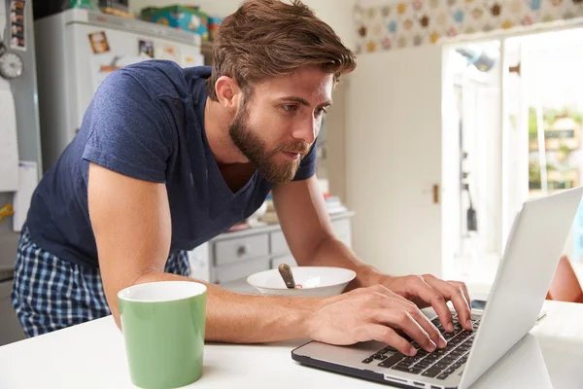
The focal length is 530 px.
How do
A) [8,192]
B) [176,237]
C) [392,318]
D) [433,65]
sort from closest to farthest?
[392,318] → [176,237] → [8,192] → [433,65]

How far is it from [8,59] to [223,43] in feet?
4.20

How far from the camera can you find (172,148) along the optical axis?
1025mm

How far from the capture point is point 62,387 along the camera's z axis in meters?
0.63

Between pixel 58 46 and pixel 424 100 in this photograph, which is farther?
pixel 424 100

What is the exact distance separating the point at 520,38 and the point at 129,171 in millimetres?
3930

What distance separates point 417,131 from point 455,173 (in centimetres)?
82

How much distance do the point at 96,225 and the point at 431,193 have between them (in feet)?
12.1

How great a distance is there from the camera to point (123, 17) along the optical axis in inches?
94.0

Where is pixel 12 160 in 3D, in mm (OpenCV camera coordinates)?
(-1044, -125, 1993)

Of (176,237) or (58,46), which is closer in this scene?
(176,237)

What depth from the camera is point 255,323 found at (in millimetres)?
775

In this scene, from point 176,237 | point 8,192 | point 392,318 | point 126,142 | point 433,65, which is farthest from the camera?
point 433,65

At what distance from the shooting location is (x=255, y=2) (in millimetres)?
1055

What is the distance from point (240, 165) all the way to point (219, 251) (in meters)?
1.50

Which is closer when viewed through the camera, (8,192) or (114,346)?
(114,346)

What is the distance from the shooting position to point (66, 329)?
2.86 ft

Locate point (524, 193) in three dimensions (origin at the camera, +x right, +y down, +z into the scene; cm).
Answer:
(196, -1, 450)

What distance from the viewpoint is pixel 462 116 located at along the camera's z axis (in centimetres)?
502

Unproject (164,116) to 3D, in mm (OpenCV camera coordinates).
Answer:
(-237, -146, 997)

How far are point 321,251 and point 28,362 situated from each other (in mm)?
693

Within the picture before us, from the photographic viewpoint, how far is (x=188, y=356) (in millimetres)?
631

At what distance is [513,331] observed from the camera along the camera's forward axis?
729 mm
